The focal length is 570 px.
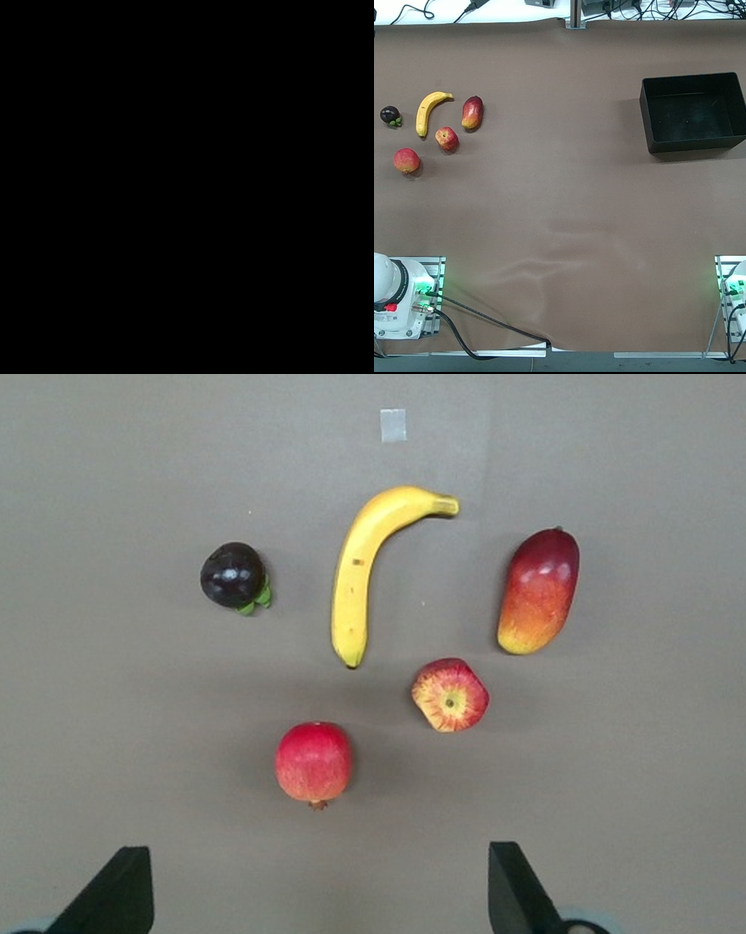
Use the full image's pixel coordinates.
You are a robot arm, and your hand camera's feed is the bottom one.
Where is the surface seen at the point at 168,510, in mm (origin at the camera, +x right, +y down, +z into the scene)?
(-203, -143, 559)

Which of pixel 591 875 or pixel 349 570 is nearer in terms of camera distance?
pixel 349 570

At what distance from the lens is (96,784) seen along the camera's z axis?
616mm

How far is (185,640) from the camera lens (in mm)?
585

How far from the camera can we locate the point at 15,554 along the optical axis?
1.868ft

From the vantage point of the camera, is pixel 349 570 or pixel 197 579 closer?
pixel 349 570

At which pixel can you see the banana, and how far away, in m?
(358, 576), 0.535 m

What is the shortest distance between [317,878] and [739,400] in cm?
63.8

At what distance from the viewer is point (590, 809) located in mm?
610

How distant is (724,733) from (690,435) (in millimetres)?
300

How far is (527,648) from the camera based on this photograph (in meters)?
0.54

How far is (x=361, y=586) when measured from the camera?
53.9cm

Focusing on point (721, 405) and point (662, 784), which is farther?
point (662, 784)

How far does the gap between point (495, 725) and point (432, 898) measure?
20.8 centimetres

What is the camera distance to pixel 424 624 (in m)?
0.58

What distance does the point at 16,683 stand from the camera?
59.6 centimetres

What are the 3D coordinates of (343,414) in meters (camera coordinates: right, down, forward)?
(-0.028, -0.230, 0.541)

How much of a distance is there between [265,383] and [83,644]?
1.057 ft
